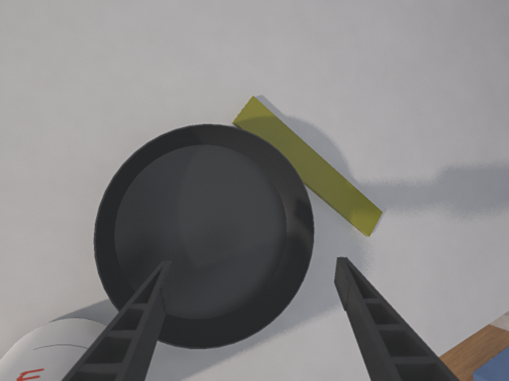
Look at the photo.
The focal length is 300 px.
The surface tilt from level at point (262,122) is 0 deg.
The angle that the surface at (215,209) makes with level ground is 0 deg.
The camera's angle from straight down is 21 deg.
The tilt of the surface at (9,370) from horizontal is 90 deg.
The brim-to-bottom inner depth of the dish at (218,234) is 27 mm.
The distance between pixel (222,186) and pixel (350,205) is 122 mm.
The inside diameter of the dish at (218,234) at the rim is 144 mm.
